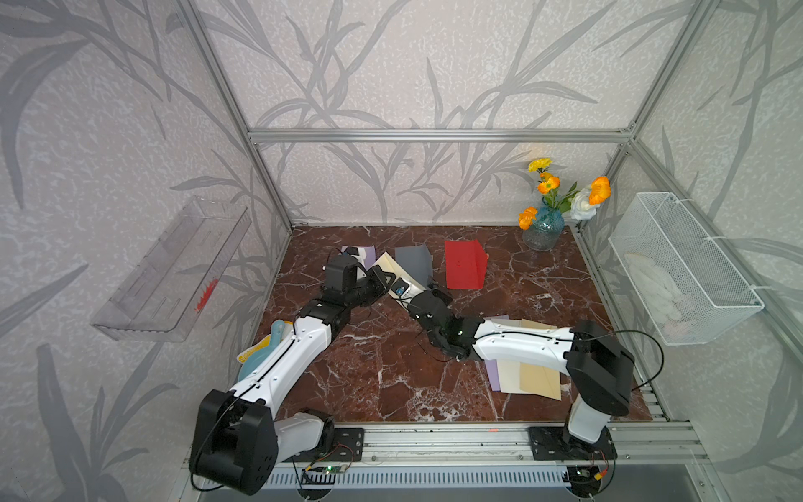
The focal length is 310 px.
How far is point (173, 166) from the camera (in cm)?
70.8
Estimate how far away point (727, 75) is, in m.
0.686
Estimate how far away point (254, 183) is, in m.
1.039
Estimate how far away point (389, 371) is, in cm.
87.1
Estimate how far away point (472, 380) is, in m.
0.854
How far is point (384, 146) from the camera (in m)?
1.013
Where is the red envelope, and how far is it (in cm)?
(466, 261), 112.3 cm
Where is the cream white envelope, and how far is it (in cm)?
(508, 369), 86.5 cm
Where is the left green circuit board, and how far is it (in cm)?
(331, 469), 71.5 cm
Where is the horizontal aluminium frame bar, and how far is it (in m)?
(256, 137), 0.950 m
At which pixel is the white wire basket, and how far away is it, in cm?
(690, 286), 63.3 cm
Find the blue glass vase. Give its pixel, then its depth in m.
(544, 232), 1.075 m
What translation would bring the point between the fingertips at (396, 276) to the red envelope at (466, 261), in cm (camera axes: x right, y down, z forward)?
23.1, -3.2, 29.9
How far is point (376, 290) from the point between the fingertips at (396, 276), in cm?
10.3
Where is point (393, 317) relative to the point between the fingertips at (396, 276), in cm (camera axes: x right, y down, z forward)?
-2.2, 14.2, 15.3
